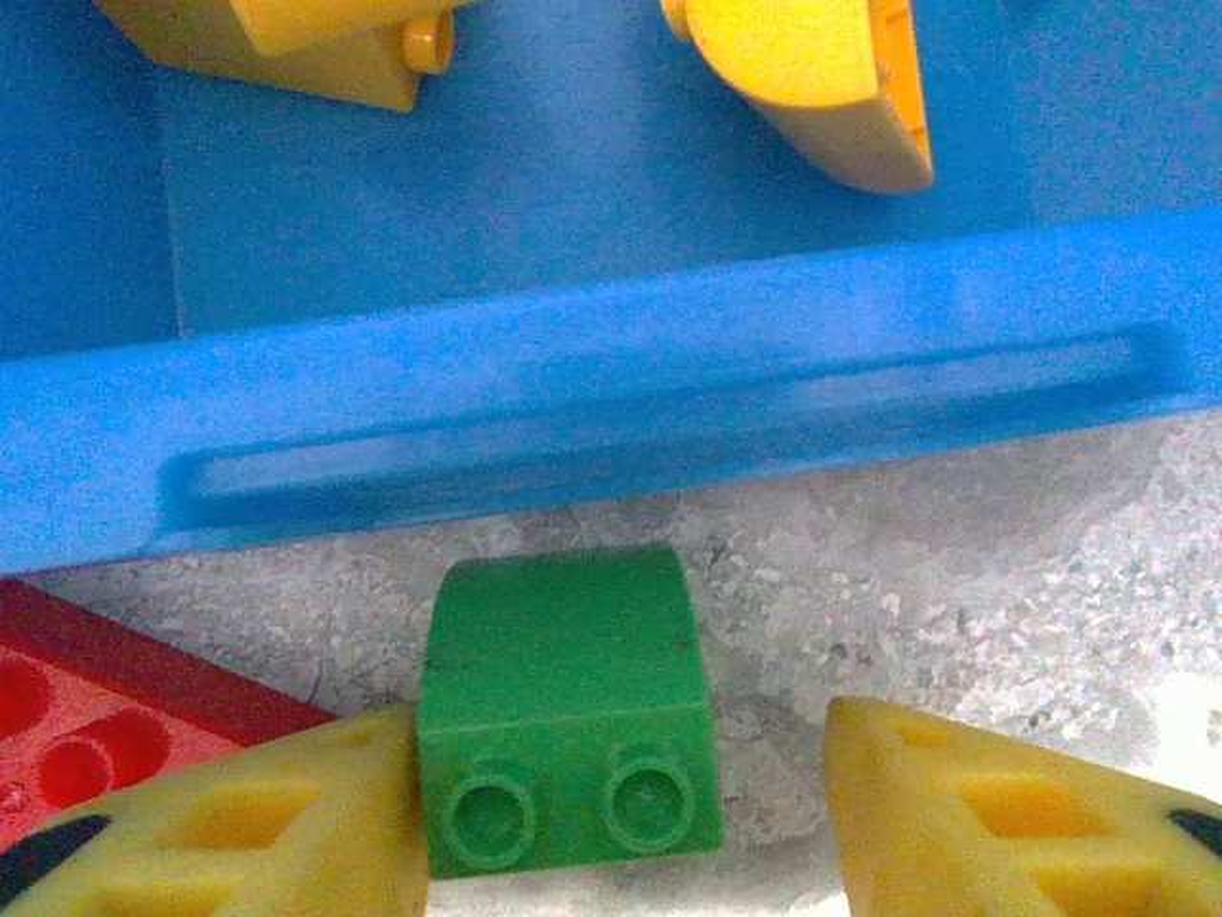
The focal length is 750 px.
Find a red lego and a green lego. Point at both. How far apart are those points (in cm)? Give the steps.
Red lego: at (86, 715), depth: about 8.9 cm
Green lego: at (564, 688), depth: about 7.9 cm
Gap across the image: about 5.9 cm
Depth gap = 8.9 - 7.9 = 1.0 cm
Straight-line distance = sqrt(gap across the image^2 + depth gap^2) = sqrt(5.9^2 + 1.0^2) = 6.0 cm
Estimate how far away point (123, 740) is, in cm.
8.6
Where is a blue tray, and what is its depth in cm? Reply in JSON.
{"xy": [632, 411], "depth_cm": 5.6}
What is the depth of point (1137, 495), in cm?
11.0
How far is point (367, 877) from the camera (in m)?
0.069
